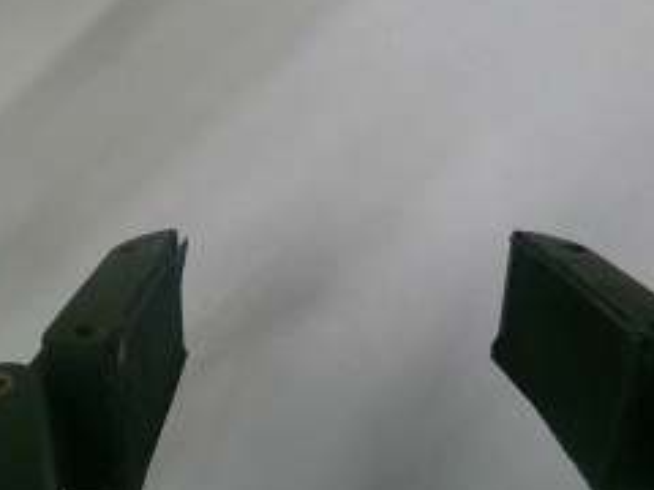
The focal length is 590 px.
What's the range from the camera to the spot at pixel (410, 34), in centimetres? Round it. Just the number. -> 15
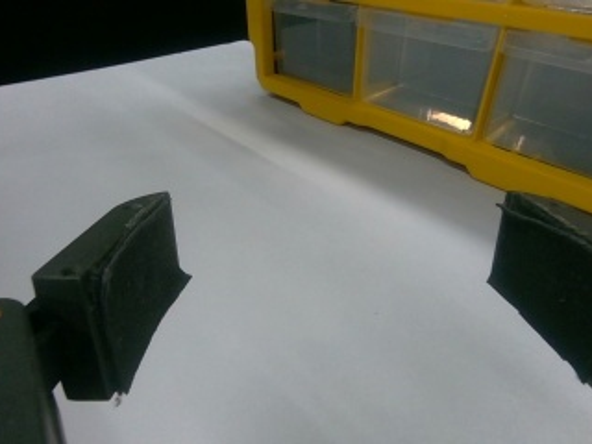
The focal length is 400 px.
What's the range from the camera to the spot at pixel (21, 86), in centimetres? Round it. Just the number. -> 52
